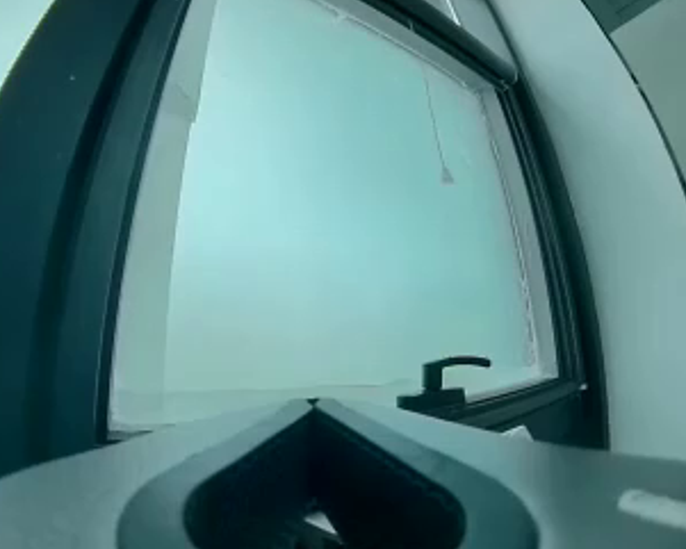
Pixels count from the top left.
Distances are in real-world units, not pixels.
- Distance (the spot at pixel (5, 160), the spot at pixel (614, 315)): 0.97m
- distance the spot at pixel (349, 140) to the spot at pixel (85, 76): 0.39m
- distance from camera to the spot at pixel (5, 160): 0.16m
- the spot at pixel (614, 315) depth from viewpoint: 0.66m
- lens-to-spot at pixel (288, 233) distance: 0.41m
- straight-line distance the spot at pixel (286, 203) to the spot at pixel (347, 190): 0.11m
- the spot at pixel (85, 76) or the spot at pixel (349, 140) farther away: The spot at pixel (349, 140)
